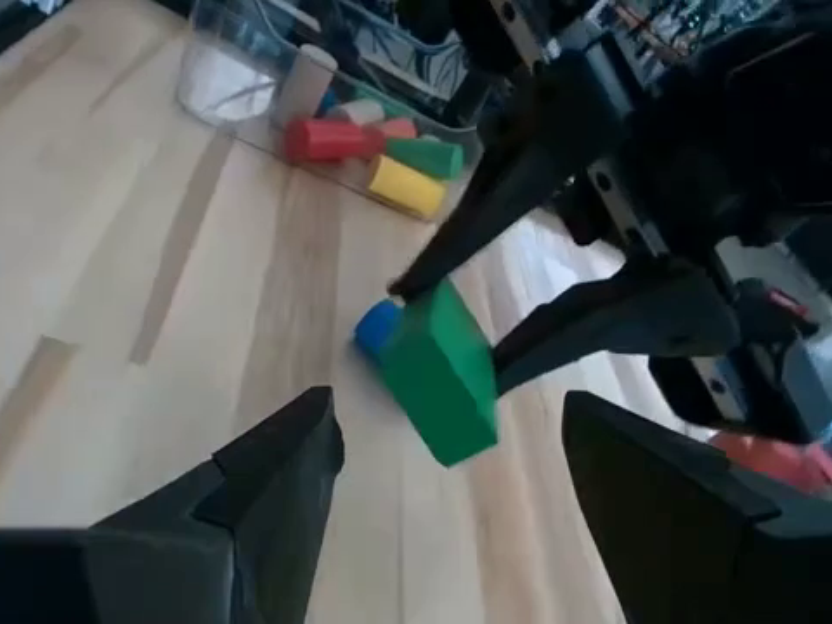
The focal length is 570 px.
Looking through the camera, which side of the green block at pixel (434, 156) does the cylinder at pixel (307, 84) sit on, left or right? Left
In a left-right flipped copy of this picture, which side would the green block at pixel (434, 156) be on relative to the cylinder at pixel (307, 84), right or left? Left
